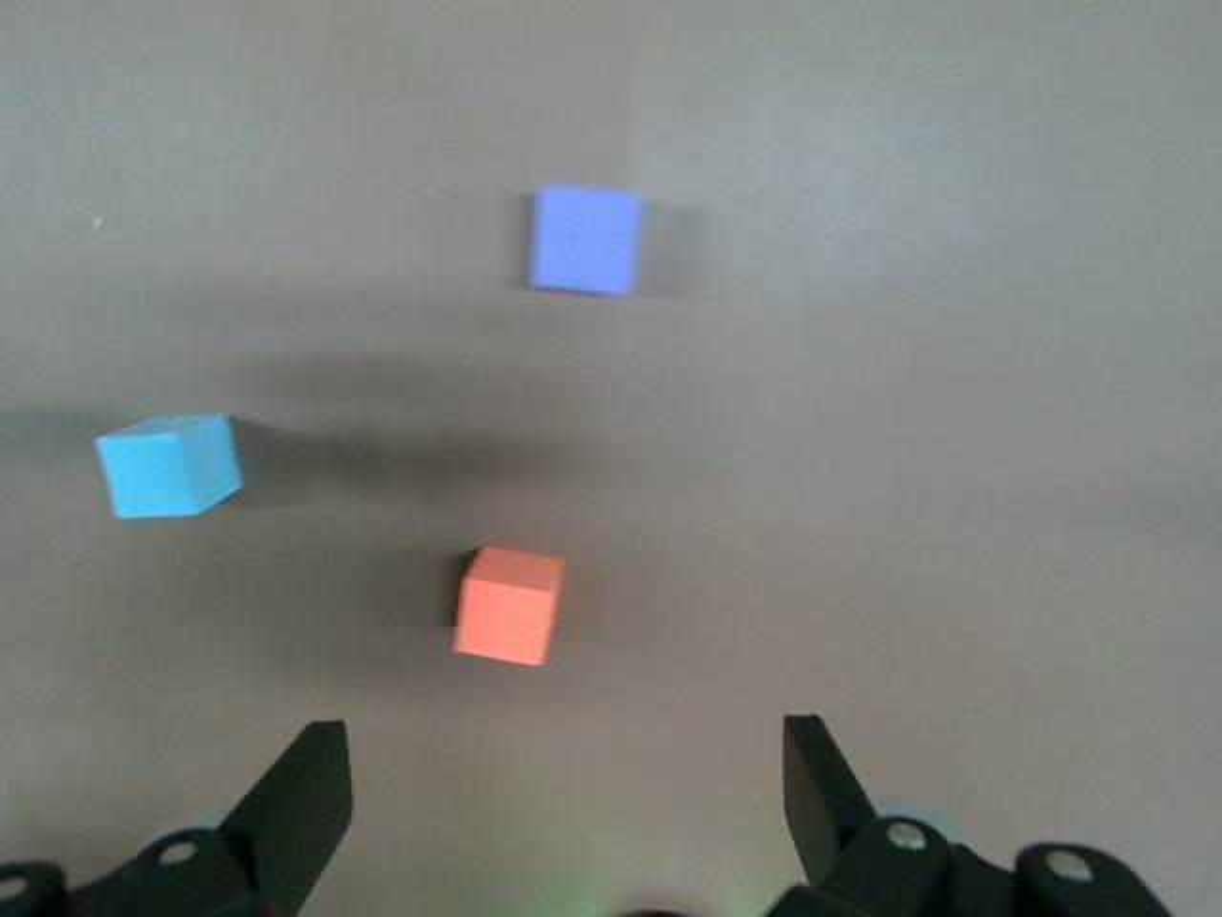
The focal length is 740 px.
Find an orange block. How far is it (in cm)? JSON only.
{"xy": [510, 587], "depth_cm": 52.3}
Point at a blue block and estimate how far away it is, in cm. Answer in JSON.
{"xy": [167, 467], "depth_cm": 49.9}
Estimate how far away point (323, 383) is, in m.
0.55
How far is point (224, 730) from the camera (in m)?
0.65
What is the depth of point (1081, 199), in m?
0.48
